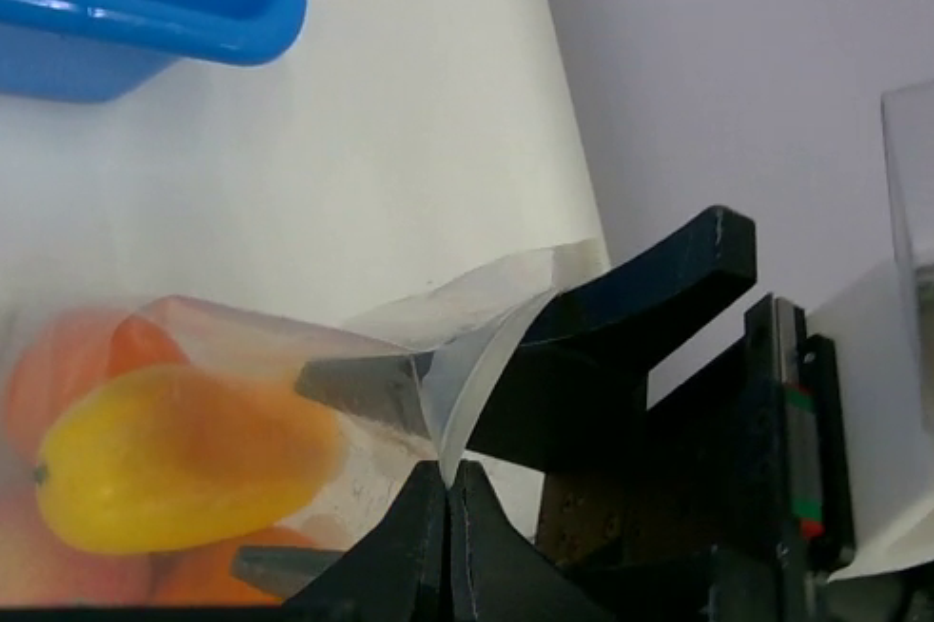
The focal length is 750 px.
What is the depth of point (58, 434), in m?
0.250
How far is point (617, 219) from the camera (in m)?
0.720
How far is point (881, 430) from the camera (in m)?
0.125
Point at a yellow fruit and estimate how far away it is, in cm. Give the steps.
Location: (177, 459)
Edge pixels: (192, 368), (192, 546)
Span in pixels = 546 - 368 = 178 px
True span: about 6.3 cm
Distance from the camera = focal length * true span / span in pixels = 750 * 6.3 / 178 = 26.5 cm
